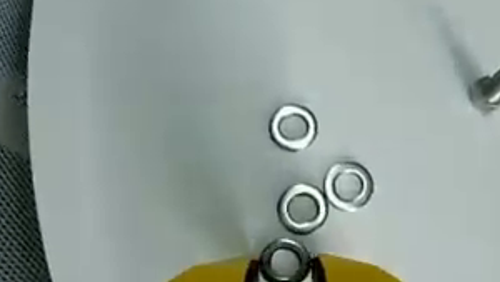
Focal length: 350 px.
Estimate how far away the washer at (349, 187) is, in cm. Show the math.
True span ≈ 1.9 cm
Edges: (349, 162), (349, 211)
Span in pixels = 211 - 162 = 49 px
Distance from the camera = focal length · true span / span in pixels = 350 · 1.9 / 49 = 13.6 cm
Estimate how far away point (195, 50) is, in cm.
15.6
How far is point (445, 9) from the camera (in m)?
0.158
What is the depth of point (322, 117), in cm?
14.1
